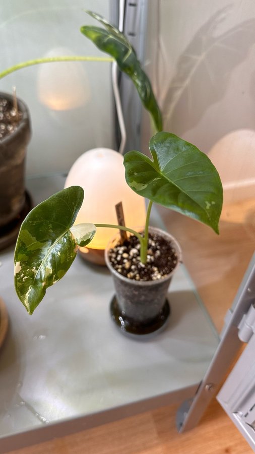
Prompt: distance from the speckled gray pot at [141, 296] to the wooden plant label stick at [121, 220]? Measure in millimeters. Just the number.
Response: 80

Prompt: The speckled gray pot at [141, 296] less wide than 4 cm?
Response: No

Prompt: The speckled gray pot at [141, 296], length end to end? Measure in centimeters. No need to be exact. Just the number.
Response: 11

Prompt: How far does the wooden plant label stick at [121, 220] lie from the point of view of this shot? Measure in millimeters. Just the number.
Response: 514

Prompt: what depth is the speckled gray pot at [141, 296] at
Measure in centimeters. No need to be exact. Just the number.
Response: 50

